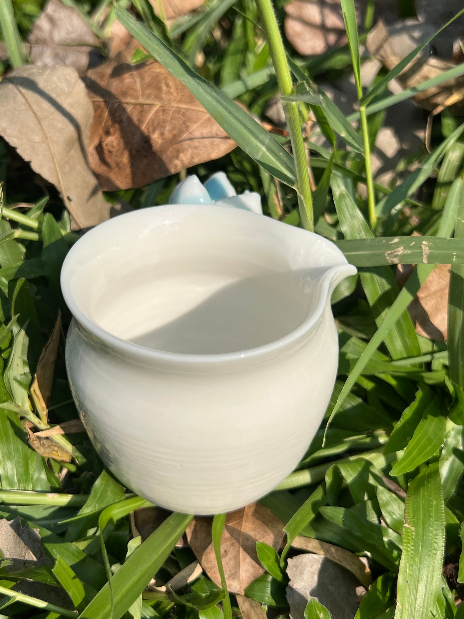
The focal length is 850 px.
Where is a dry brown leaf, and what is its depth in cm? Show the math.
Pixel: (146, 125)
Edge pixels: (84, 79), (215, 158)
Size in the image = sqrt((215 - 84)^2 + (158 - 79)^2) = 153 px
True size ≈ 6.0 cm
Depth = focal length * true size / size in the image = 850 * 6.0 / 153 = 33.3 cm
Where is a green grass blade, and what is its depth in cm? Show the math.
Pixel: (375, 278)
Edge pixels: (333, 175), (408, 356)
Size in the image = sqrt((408 - 333)^2 + (356 - 175)^2) = 196 px
True size ≈ 6.7 cm
Depth = focal length * true size / size in the image = 850 * 6.7 / 196 = 29.1 cm
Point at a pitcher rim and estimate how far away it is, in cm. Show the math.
Pixel: (198, 358)
Edge pixels: (65, 301), (354, 271)
Size in the image = sqrt((354 - 65)^2 + (301 - 271)^2) = 291 px
True size ≈ 7.4 cm
Depth = focal length * true size / size in the image = 850 * 7.4 / 291 = 21.6 cm
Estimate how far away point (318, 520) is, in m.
0.269
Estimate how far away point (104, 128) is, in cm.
33.6
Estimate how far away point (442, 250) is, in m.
0.264
